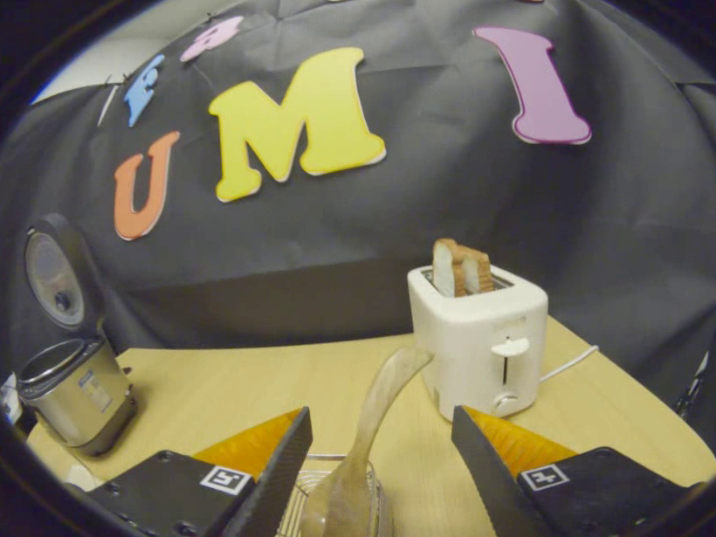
Input: Quick one: depth of the point at 262,337? Tell me briefly.
Output: Somewhere near 58.5 centimetres.
Input: What is the distance between the camera and the point at 446,356? Tell me briefly.
Output: About 25.1 centimetres.
Input: Distance of the point at 320,302 from the lens? Answer in a sentence.
Output: Its depth is about 54.1 centimetres.
